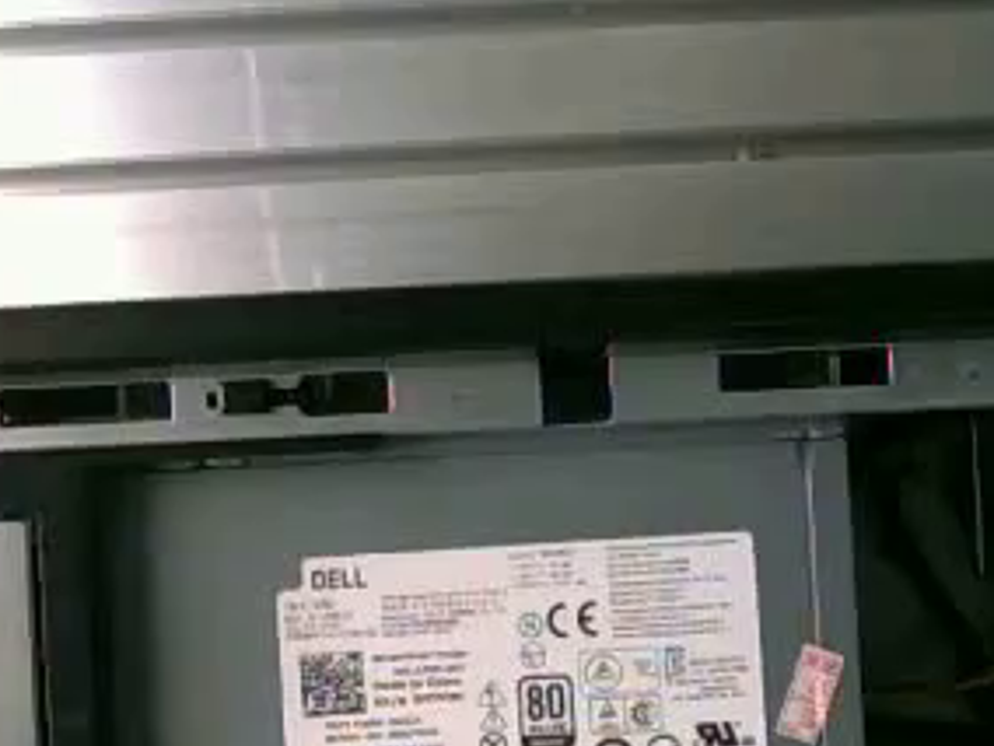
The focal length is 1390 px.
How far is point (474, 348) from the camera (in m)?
0.214
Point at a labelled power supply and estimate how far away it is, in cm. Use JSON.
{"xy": [470, 691], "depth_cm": 22.3}
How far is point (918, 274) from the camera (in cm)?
21.6
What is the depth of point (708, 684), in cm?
22.4
